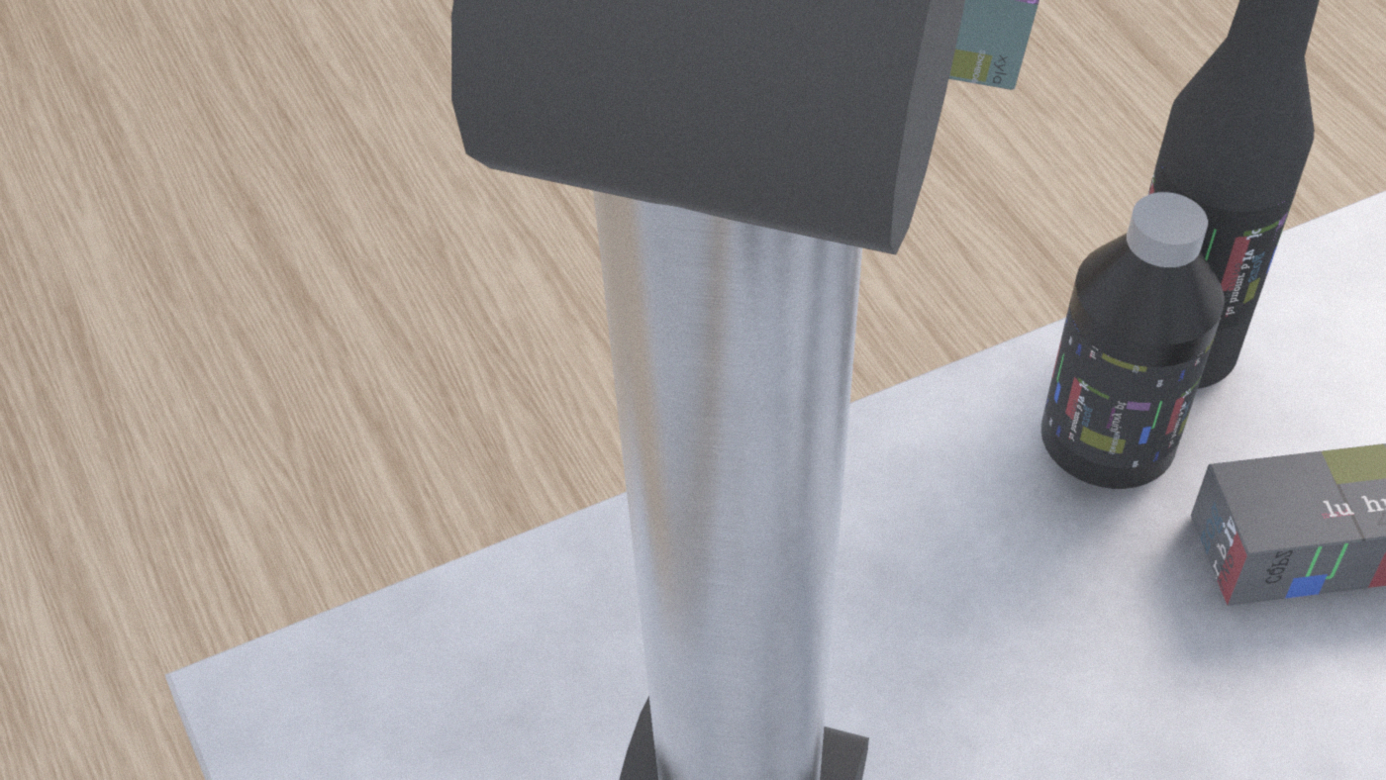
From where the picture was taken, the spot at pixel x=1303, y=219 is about 7.0 feet away.
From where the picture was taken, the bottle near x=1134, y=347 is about 2.6 feet away.
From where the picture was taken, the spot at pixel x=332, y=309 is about 6.7 feet away.
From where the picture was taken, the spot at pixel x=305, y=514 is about 6.1 feet away.
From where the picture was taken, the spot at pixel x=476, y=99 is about 1.0 feet away.
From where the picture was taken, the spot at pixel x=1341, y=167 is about 7.2 feet away.
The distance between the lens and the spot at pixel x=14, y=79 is 7.4 feet.
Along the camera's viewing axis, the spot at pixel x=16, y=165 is 7.1 feet out.
